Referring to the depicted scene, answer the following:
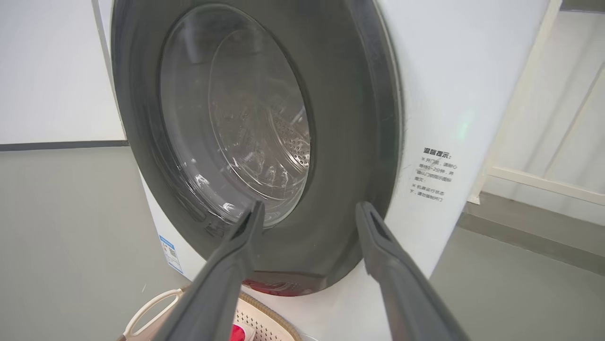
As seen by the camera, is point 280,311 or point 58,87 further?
point 58,87

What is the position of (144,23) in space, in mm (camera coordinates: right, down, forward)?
(-213, -226, 308)

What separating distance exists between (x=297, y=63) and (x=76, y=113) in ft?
5.55

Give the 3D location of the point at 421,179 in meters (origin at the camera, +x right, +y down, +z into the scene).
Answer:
(0.114, -0.009, 0.217)

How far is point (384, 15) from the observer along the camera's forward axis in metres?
0.18

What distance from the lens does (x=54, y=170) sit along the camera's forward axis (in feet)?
3.90

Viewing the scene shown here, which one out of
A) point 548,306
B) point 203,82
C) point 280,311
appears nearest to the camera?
point 203,82

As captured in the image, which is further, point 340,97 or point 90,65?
point 90,65

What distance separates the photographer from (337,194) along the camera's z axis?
0.24 meters

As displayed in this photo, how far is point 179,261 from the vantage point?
0.62 metres

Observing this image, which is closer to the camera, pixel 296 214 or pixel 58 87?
pixel 296 214

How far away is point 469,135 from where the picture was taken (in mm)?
185

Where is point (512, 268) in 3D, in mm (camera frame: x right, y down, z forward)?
(731, 273, 772)

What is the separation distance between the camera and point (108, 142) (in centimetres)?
146.8

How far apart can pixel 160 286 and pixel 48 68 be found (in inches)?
52.57

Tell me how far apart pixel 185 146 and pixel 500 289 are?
95.7 centimetres

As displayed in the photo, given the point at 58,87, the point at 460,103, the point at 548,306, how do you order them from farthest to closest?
the point at 58,87 > the point at 548,306 > the point at 460,103

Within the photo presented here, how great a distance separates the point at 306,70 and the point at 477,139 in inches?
6.18

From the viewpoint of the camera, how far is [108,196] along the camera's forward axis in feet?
3.35

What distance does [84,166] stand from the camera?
48.96 inches

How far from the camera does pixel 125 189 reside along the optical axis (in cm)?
107.9

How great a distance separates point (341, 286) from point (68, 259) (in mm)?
878

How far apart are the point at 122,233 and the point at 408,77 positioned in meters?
1.00
